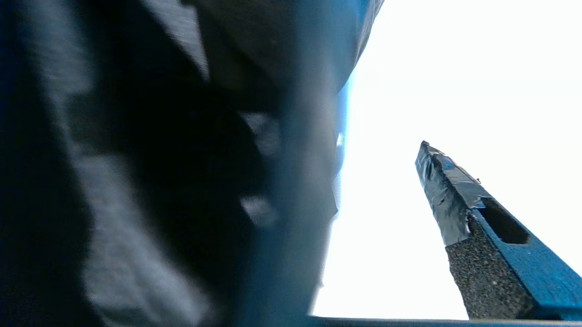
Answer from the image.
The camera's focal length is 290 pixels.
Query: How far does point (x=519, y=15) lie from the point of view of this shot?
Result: It's 0.478 m away.
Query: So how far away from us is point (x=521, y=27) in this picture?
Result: Somewhere near 0.478 m.
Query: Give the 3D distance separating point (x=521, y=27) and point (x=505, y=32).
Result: 0.024 m
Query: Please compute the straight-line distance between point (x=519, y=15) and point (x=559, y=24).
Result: 0.063 m
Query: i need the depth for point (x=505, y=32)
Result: 0.482 m, roughly.
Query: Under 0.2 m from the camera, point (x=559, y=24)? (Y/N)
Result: N
